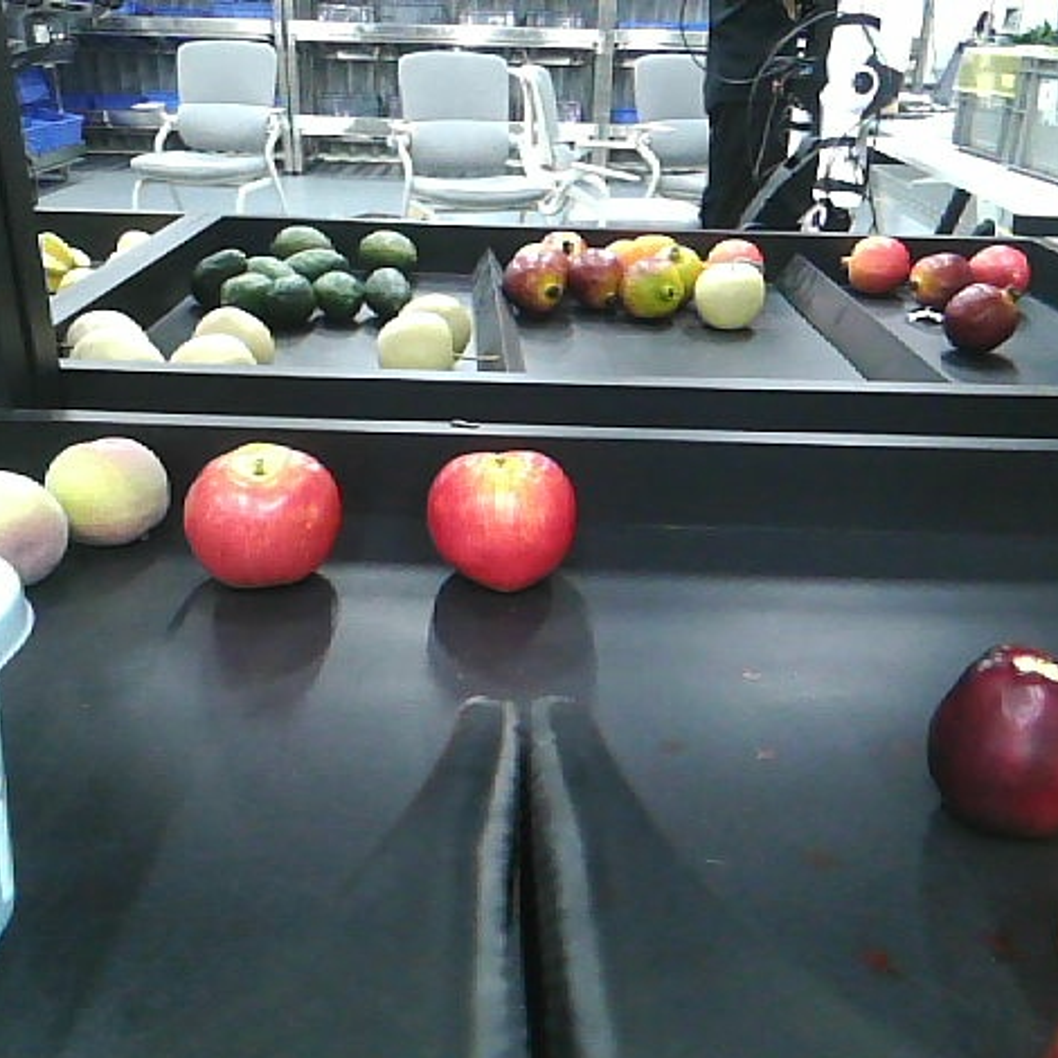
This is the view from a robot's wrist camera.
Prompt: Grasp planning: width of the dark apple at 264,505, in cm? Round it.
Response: roughly 10 cm

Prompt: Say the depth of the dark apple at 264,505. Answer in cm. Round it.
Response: roughly 69 cm

